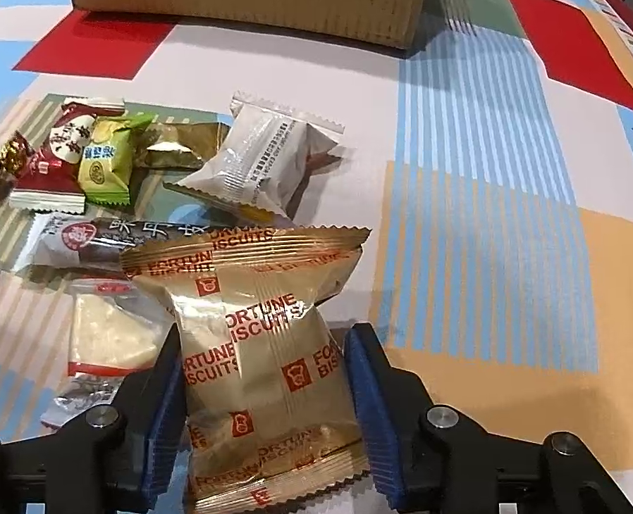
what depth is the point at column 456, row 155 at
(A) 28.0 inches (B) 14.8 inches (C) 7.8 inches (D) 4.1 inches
(C) 7.8 inches
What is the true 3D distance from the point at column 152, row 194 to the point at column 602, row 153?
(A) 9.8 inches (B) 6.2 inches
(A) 9.8 inches
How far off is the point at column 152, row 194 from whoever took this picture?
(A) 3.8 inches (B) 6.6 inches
(B) 6.6 inches
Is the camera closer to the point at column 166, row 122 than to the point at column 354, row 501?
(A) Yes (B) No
(B) No
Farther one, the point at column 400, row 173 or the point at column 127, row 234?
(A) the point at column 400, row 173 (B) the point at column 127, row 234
(A) the point at column 400, row 173
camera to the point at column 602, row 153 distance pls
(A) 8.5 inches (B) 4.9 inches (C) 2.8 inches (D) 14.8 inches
(A) 8.5 inches
